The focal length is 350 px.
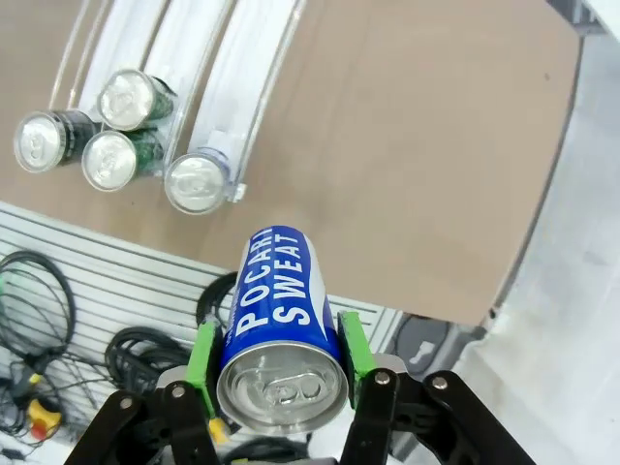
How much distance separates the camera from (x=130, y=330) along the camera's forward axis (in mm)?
599

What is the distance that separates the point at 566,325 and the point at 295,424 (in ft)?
5.412

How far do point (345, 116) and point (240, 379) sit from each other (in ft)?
1.227

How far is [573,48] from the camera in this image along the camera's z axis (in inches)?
17.61

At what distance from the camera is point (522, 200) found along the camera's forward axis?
0.516m

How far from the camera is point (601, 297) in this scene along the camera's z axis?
1109mm

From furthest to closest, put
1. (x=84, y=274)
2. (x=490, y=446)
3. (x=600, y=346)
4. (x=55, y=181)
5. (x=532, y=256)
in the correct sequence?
(x=532, y=256) > (x=600, y=346) > (x=84, y=274) > (x=55, y=181) > (x=490, y=446)

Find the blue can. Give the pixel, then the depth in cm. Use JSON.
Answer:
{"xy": [279, 321], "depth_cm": 12.3}

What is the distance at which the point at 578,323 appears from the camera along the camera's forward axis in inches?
47.00

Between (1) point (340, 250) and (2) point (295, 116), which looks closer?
(2) point (295, 116)

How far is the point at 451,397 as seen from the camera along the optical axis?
90 mm

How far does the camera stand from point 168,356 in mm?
604

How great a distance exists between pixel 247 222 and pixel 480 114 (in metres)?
0.368

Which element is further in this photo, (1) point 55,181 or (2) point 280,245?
(1) point 55,181

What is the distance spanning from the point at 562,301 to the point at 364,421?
67.22 inches

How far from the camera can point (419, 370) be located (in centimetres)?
178.7

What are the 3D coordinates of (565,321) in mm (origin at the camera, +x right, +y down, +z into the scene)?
(1151, 361, 1272)

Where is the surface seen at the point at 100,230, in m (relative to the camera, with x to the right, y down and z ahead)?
(-0.276, -0.015, 0.406)
